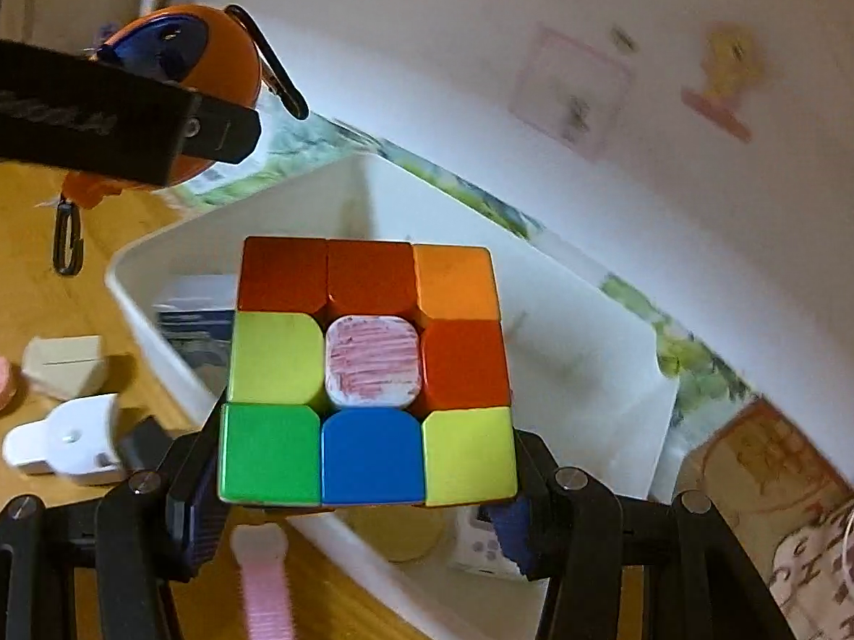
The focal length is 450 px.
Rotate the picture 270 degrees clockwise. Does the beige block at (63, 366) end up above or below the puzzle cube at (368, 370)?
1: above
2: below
2
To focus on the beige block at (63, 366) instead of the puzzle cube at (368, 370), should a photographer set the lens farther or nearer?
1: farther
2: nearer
1
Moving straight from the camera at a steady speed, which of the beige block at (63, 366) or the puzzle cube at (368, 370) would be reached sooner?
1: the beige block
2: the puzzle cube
2
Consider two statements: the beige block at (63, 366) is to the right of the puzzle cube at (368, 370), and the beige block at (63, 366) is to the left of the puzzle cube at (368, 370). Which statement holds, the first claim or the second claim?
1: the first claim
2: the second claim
2
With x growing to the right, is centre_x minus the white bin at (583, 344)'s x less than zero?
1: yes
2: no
1
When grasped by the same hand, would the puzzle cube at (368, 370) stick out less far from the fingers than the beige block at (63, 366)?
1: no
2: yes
2
